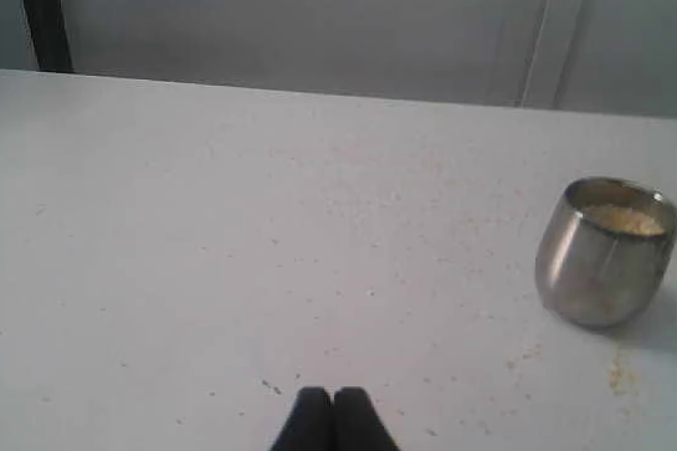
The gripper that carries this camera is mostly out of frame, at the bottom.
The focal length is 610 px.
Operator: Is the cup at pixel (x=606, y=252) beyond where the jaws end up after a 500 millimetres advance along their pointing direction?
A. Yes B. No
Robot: B.
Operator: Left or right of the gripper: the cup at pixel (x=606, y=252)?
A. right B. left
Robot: A.
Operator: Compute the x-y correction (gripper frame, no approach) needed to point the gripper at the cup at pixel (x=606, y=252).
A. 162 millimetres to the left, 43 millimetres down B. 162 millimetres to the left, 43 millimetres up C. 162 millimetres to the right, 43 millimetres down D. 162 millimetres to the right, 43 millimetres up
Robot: C.
